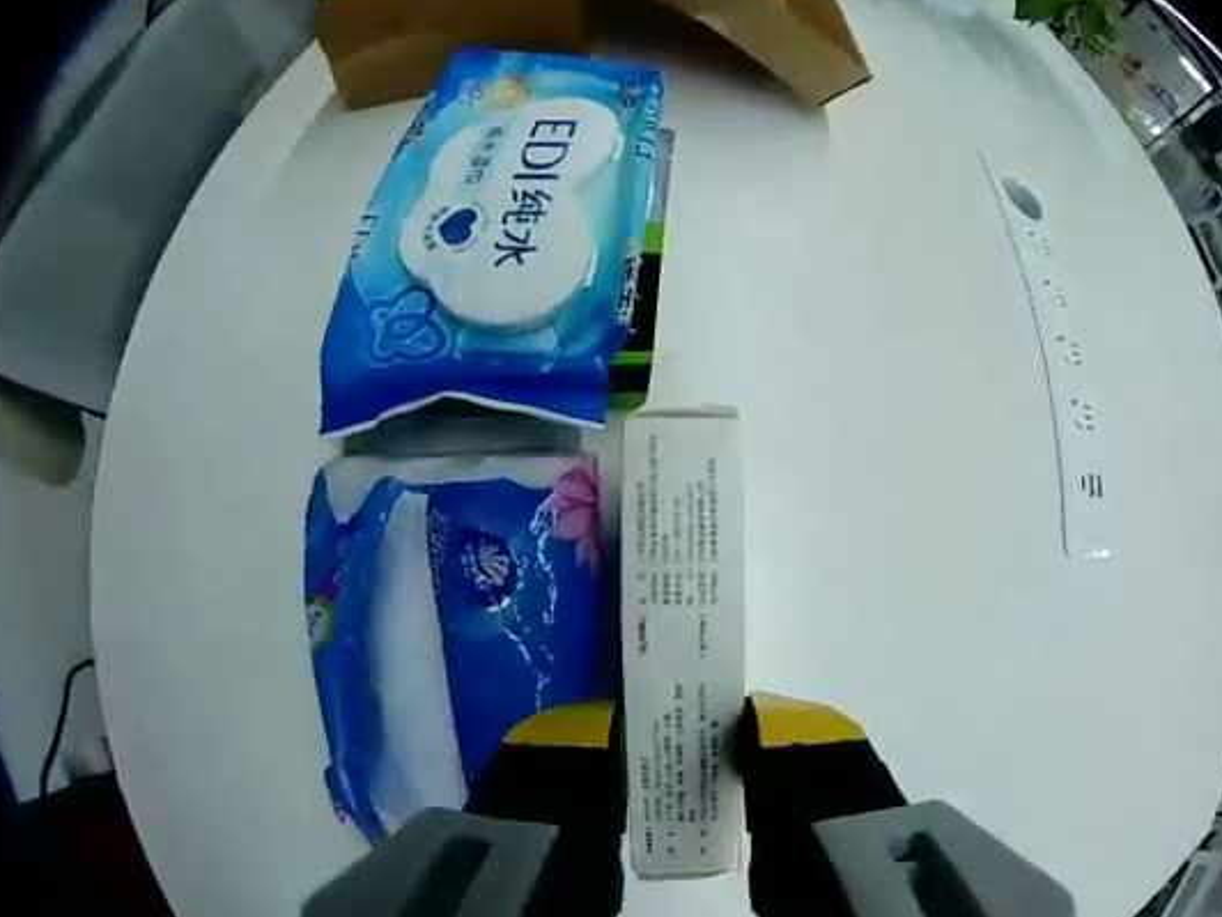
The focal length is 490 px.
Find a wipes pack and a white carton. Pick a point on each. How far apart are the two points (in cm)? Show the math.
Wipes pack: pixel (485, 293), depth ≈ 13.5 cm
White carton: pixel (678, 458), depth ≈ 10.7 cm
Gap in the image plane ≈ 8.2 cm
Depth gap = 13.5 - 10.7 = 2.8 cm
Total distance = √(gap in the image plane² + depth gap²) = √(8.2² + 2.8²) = 8.7 cm
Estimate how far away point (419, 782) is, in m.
0.088
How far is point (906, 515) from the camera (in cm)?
18.4
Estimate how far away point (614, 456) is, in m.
0.170
